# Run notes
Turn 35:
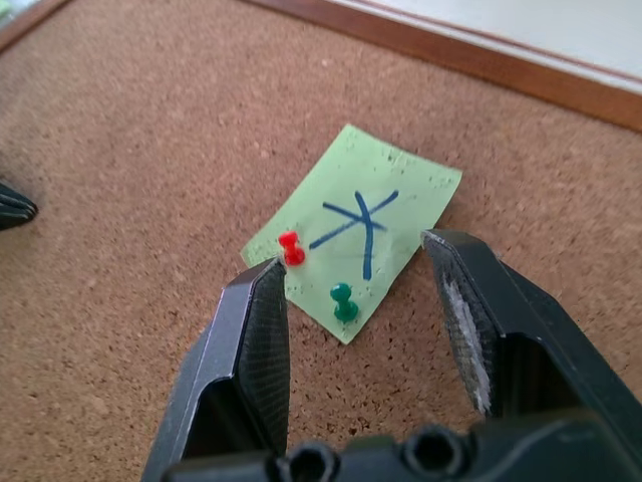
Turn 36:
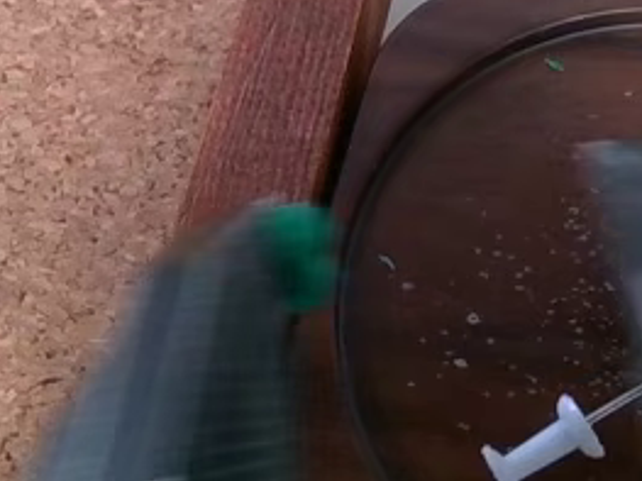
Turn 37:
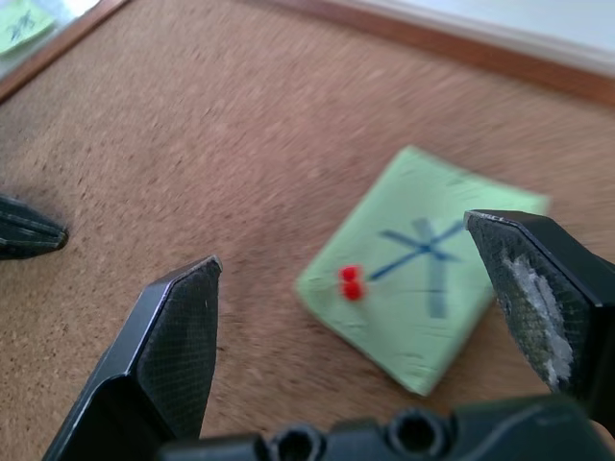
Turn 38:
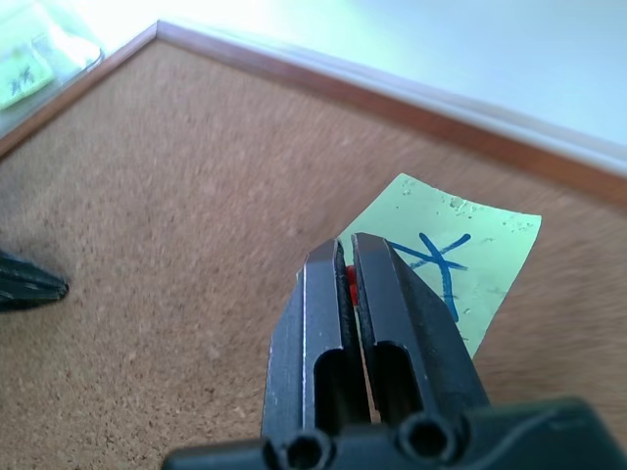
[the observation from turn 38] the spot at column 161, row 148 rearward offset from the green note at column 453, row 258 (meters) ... 0.063
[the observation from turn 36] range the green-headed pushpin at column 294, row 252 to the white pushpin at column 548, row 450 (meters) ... 0.039
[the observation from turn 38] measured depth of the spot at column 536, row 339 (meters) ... 0.143
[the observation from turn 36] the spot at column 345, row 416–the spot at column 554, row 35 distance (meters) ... 0.060
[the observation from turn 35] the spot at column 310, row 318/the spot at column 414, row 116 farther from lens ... spot at column 414, row 116
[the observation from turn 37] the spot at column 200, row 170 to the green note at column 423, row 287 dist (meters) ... 0.106
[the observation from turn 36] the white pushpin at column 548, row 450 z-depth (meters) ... 0.117
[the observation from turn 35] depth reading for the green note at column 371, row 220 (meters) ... 0.152
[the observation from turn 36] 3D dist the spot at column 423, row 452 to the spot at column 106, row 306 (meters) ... 0.045
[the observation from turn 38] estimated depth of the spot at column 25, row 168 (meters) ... 0.236
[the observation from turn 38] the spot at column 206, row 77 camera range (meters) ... 0.257
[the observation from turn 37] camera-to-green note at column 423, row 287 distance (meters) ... 0.126
